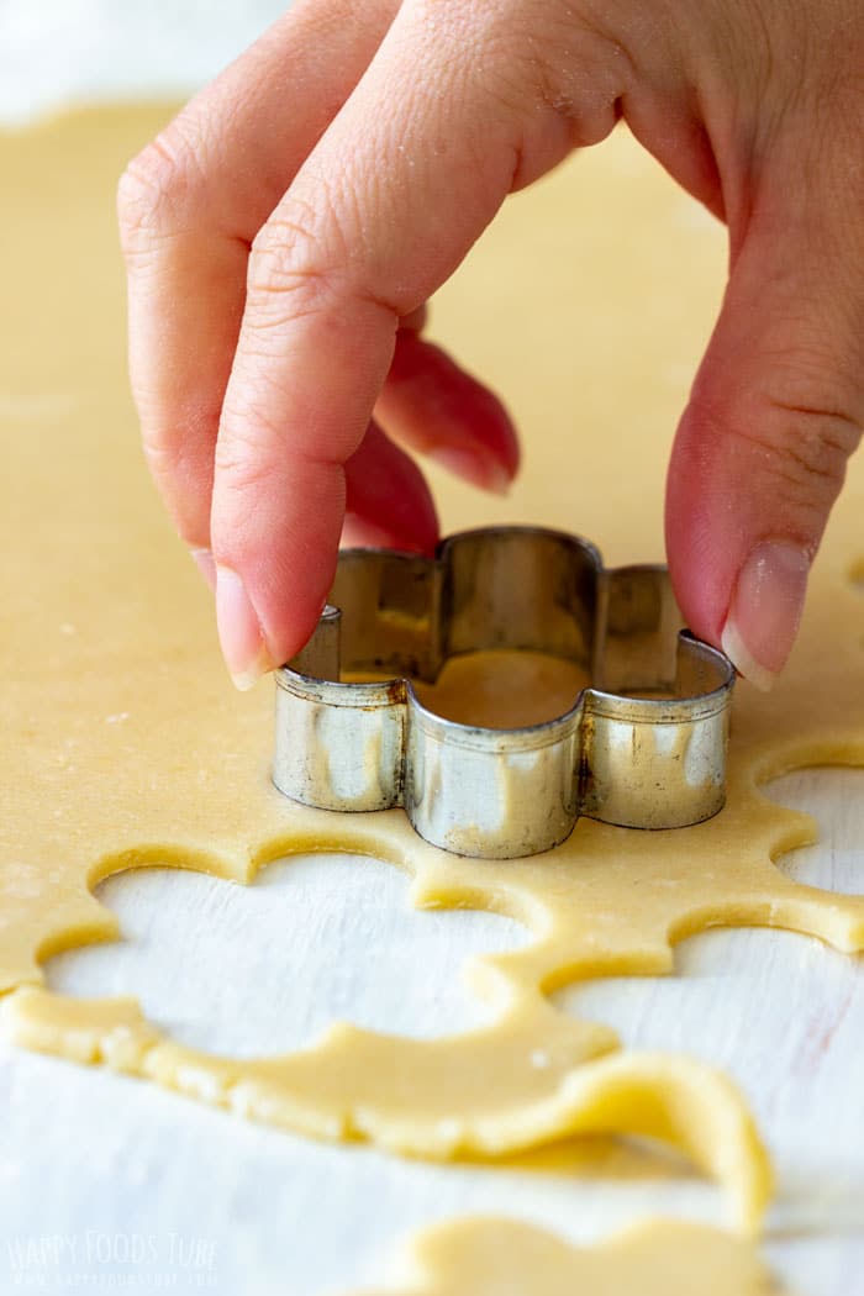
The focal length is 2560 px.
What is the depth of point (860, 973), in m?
0.249
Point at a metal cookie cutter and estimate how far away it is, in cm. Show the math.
Location: (506, 763)
Edge pixels: (278, 681), (728, 709)
Apparent size = sqrt((728 - 278)^2 + (709 - 681)^2) = 451 px
Physical size: about 4.7 cm
Distance from the camera = focal length * physical size / apparent size = 2560 * 4.7 / 451 = 26.7 cm
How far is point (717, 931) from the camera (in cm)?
25.4
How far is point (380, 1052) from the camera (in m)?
0.234
